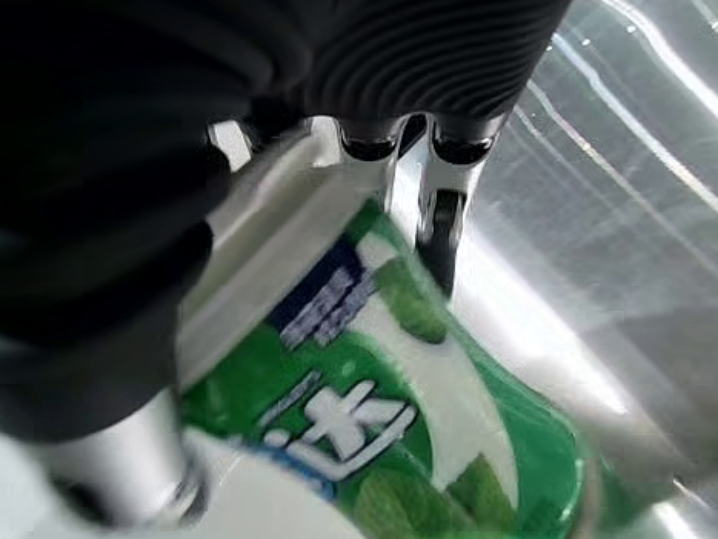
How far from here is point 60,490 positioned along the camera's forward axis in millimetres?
74

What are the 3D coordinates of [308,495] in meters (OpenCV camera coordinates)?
(-0.024, 0.106, 0.224)

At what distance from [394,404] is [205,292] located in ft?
0.125

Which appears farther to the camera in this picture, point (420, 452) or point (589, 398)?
point (589, 398)

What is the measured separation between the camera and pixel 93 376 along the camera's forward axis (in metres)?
0.060

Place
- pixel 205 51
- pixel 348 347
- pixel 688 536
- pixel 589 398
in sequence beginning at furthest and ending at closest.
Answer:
pixel 589 398 → pixel 688 536 → pixel 348 347 → pixel 205 51

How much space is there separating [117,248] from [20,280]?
0.011 m

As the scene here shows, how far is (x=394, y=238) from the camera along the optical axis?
9.3 centimetres

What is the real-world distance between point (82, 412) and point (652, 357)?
0.201 metres

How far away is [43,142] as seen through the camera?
51mm

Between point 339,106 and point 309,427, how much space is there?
0.183ft

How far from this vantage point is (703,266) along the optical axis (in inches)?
7.60

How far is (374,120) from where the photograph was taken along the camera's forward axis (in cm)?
9.2

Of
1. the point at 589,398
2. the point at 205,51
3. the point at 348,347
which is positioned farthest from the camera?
the point at 589,398

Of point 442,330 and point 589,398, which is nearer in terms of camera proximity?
point 442,330

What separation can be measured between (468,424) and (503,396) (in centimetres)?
2.1

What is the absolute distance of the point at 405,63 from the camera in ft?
0.242

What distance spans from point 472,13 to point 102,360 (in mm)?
65

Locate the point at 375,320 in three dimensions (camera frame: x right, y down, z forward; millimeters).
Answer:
(3, 9, 84)

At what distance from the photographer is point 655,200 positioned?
22.5cm

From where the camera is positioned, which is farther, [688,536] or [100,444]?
[688,536]

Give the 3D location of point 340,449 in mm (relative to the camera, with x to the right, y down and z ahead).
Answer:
(-3, 32, 86)

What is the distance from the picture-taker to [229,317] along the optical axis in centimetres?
8.3
